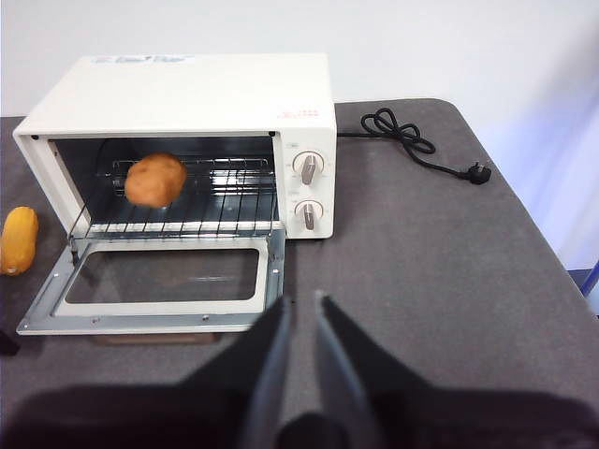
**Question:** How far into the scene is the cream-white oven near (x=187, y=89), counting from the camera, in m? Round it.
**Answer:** 0.53 m.

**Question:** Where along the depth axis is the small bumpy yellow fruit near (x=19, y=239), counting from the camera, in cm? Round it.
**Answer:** 57 cm.

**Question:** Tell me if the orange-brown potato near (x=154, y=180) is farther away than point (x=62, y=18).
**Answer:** No.

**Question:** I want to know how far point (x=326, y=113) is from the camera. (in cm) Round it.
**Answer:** 48 cm.

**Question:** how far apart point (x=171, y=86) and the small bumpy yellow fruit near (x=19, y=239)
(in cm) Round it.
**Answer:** 30 cm.

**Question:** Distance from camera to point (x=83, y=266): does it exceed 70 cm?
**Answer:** No.

